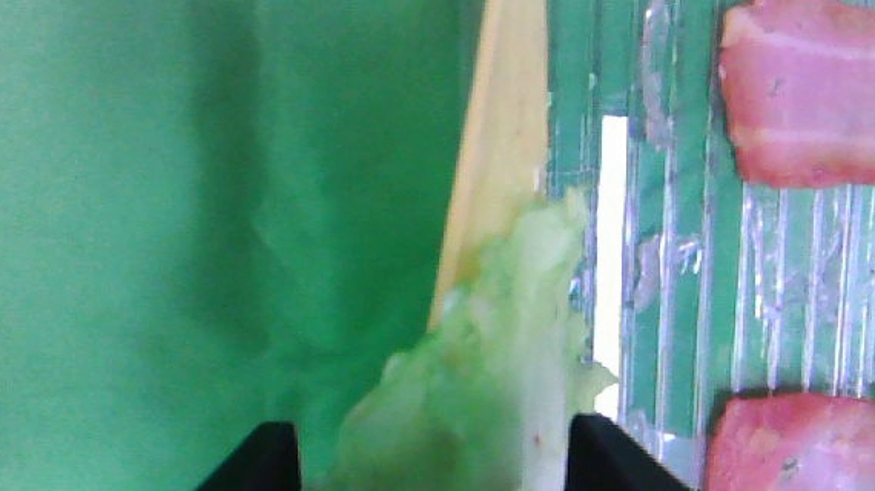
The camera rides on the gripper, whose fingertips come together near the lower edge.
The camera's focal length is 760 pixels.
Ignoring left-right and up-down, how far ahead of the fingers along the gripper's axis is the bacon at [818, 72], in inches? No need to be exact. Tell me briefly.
That'd be 4 inches.
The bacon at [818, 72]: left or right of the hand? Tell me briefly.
Right, as far as I can tell.
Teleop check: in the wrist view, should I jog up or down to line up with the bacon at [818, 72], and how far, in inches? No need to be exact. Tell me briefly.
Moving 2 inches up aligns it.
